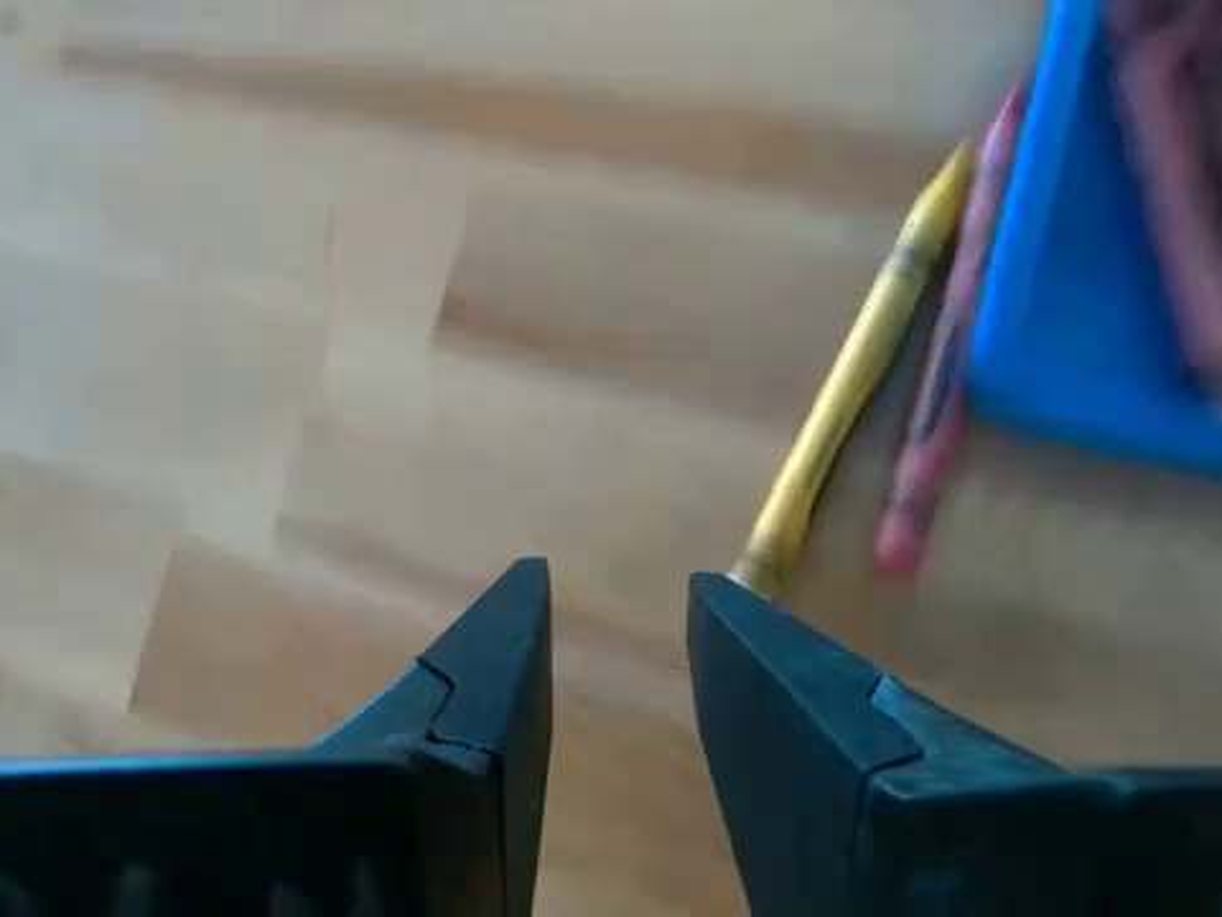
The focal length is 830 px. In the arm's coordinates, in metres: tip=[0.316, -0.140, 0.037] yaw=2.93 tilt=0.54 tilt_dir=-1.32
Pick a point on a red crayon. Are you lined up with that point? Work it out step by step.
Red crayon: at (943, 347)
Spot straight below the gripper: (684, 585)
Gap right in the picture ~ 0.046 m
Gap up in the picture ~ 0.042 m
Picture right, in the arm's axes = (cos(yaw), sin(yaw)) = (cos(2.93), sin(2.93)) = (-0.978, 0.210)
Picture up, in the arm's axes = (-sin(yaw), cos(yaw)) = (-0.210, -0.978)
Move = gap right * picture right + gap up * picture up = 0.046 * (-0.978, 0.210) + 0.042 * (-0.210, -0.978) = (-0.054, -0.031) m
Target = tip + move = (0.316, -0.140) + (-0.054, -0.031) = (0.262, -0.171) m
Length of the move = sqrt((-0.054)**2 + (-0.031)**2) = 0.062 m
Lined up (within 0.02 m)? 0.062 >= 0.02, so no
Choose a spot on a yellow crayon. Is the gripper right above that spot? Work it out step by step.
Yellow crayon: at (854, 370)
Spot straight below the gripper: (684, 585)
Gap right in the picture ~ 0.031 m
Gap up in the picture ~ 0.038 m
Picture right, in the arm's axes = (cos(yaw), sin(yaw)) = (cos(2.93), sin(2.93)) = (-0.978, 0.210)
Picture up, in the arm's axes = (-sin(yaw), cos(yaw)) = (-0.210, -0.978)
Move = gap right * picture right + gap up * picture up = 0.031 * (-0.978, 0.210) + 0.038 * (-0.210, -0.978) = (-0.038, -0.031) m
Target = tip + move = (0.316, -0.140) + (-0.038, -0.031) = (0.278, -0.171) m
Length of the move = sqrt((-0.038)**2 + (-0.031)**2) = 0.049 m
Lined up (within 0.02 m)? 0.049 >= 0.02, so no
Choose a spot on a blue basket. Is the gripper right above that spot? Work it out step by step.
Blue basket: at (1197, 230)
Spot straight below the gripper: (684, 585)
Gap right in the picture ~ 0.084 m
Gap up in the picture ~ 0.058 m
Picture right, in the arm's axes = (cos(yaw), sin(yaw)) = (cos(2.93), sin(2.93)) = (-0.978, 0.210)
Picture up, in the arm's axes = (-sin(yaw), cos(yaw)) = (-0.210, -0.978)
Move = gap right * picture right + gap up * picture up = 0.084 * (-0.978, 0.210) + 0.058 * (-0.210, -0.978) = (-0.094, -0.039) m
Target = tip + move = (0.316, -0.140) + (-0.094, -0.039) = (0.222, -0.179) m
Length of the move = sqrt((-0.094)**2 + (-0.039)**2) = 0.102 m
Lined up (within 0.02 m)? 0.102 >= 0.02, so no
